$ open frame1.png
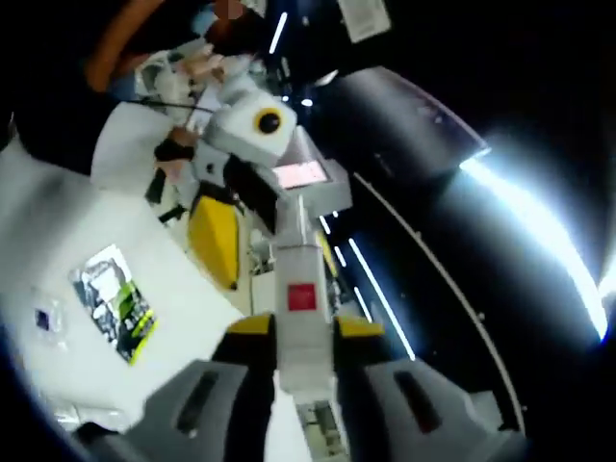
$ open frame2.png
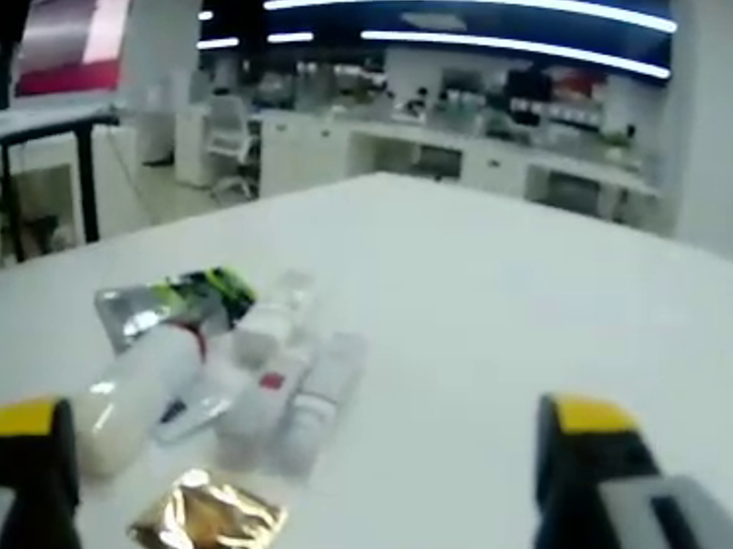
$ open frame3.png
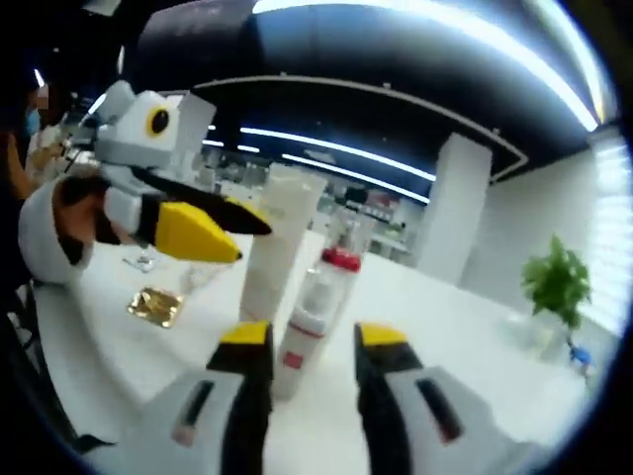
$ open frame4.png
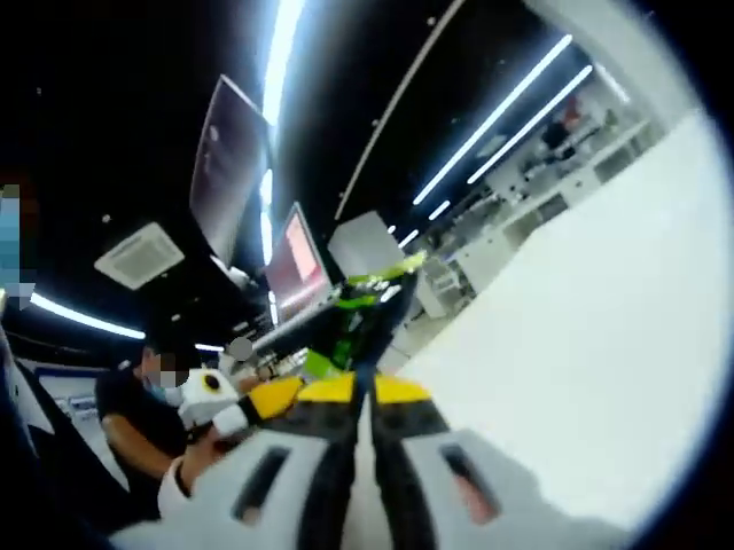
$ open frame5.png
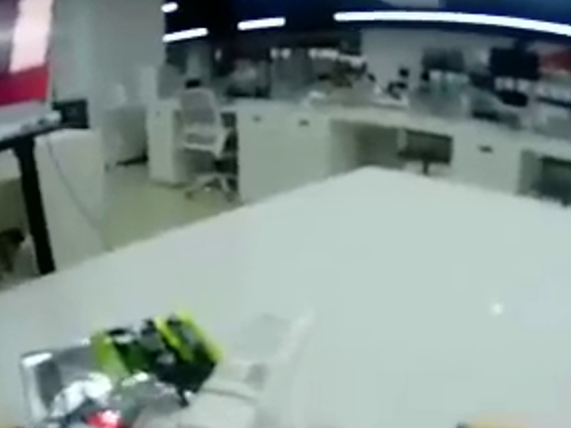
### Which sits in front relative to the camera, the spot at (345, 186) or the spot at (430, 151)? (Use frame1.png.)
The spot at (430, 151)

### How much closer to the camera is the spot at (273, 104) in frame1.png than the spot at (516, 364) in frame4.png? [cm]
4.1 cm

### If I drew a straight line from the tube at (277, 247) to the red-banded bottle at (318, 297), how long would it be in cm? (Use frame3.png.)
7.8 cm

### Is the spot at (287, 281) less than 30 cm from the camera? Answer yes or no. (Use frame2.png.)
No

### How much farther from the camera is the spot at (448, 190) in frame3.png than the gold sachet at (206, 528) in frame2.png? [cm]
209.7 cm

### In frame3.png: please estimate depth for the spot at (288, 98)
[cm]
325.6 cm

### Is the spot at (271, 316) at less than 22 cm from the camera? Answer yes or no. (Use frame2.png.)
No

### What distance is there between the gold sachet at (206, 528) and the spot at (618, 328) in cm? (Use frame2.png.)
45.7 cm

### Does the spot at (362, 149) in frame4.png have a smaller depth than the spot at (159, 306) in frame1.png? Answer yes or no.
No

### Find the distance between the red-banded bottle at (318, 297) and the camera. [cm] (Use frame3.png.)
12.4 cm

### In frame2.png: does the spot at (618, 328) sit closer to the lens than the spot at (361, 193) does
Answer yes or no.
Yes

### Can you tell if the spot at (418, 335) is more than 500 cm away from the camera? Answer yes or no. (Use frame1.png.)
No

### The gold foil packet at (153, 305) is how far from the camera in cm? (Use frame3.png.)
17.7 cm

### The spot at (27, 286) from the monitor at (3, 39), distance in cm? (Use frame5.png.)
39.6 cm

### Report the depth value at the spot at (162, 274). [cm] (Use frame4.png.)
238.8 cm

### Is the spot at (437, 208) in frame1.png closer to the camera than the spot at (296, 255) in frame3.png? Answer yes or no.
No

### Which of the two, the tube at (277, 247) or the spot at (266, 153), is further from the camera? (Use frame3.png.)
The spot at (266, 153)

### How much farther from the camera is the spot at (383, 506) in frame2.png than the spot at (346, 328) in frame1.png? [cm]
11.6 cm

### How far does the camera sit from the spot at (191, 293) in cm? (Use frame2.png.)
39.2 cm

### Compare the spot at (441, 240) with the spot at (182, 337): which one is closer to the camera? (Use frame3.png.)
The spot at (182, 337)

